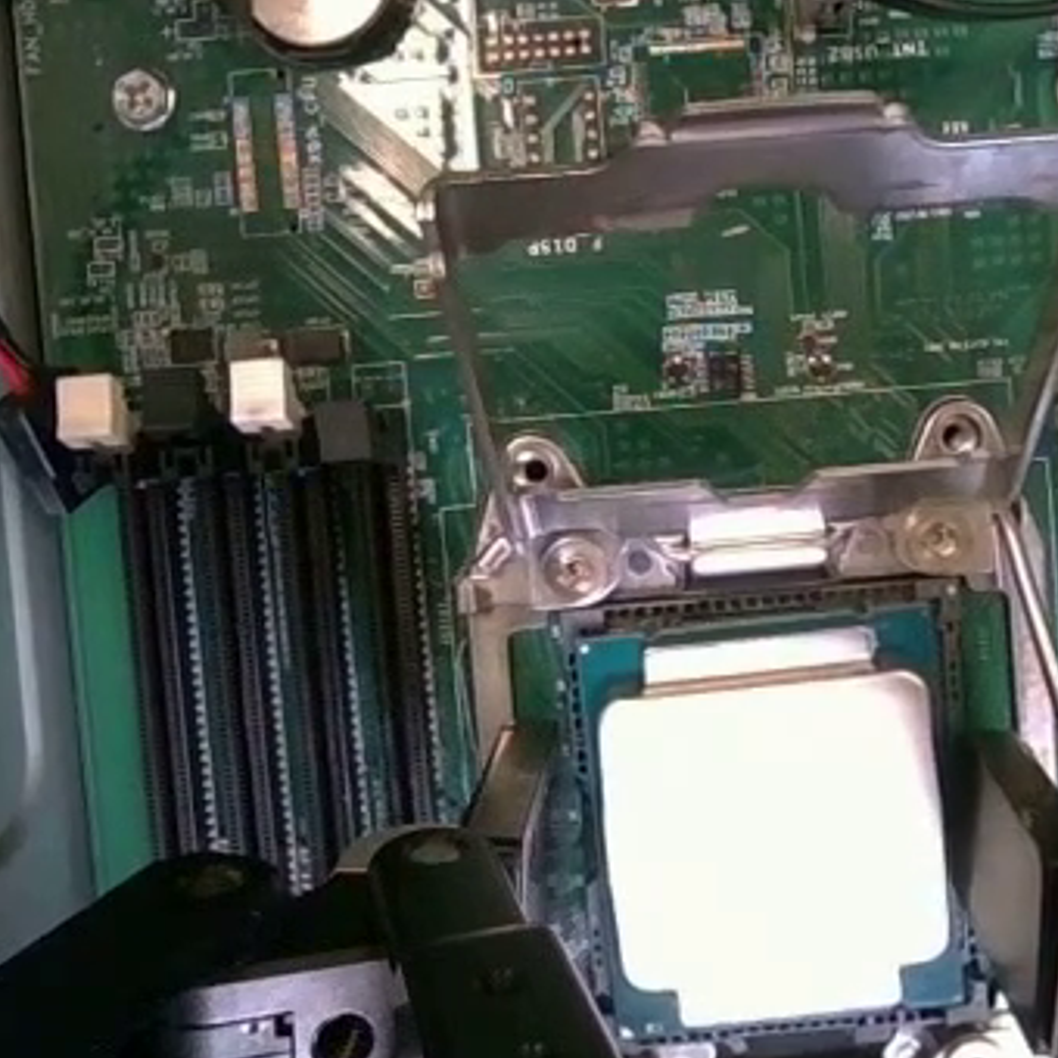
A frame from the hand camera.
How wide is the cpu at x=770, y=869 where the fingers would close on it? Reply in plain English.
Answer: Somewhere near 4.3 cm.
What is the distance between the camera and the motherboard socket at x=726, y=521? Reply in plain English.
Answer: It's 15.8 cm away.
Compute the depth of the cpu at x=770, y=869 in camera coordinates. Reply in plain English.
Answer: The depth is 15.6 cm.
